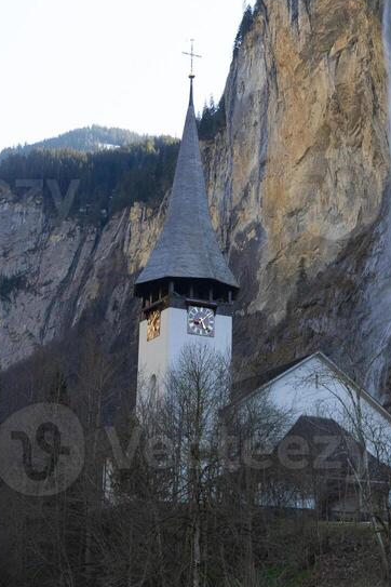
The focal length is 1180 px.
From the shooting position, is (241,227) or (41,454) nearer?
(41,454)

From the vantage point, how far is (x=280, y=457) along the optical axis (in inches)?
1503

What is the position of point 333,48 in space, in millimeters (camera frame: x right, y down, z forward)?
(8172, -14547, 68932)

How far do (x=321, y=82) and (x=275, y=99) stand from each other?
5.27 m

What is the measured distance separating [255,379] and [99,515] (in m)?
14.0

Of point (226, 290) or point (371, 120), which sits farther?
point (371, 120)

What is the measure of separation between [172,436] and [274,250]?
34789 mm

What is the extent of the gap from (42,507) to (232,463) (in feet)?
21.2

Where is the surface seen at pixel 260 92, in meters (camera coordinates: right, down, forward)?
(4.30, -13.24, 76.95)

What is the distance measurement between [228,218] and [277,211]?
6893 millimetres

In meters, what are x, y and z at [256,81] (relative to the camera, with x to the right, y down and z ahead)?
(4.06, -14.12, 77.84)

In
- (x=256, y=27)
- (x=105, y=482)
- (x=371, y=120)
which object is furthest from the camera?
(x=256, y=27)

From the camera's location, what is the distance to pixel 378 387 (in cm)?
5439

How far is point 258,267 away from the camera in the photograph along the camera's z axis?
69.9m

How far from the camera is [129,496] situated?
36167 millimetres

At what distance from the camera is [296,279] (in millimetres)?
66070

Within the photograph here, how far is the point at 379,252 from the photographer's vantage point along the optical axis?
198ft

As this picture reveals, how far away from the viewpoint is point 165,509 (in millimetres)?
35103

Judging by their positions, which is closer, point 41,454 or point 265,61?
point 41,454

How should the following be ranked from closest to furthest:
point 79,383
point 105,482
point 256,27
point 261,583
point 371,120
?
1. point 261,583
2. point 105,482
3. point 79,383
4. point 371,120
5. point 256,27

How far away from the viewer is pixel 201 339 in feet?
155

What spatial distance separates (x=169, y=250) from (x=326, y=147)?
2175cm

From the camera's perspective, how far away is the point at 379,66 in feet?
214
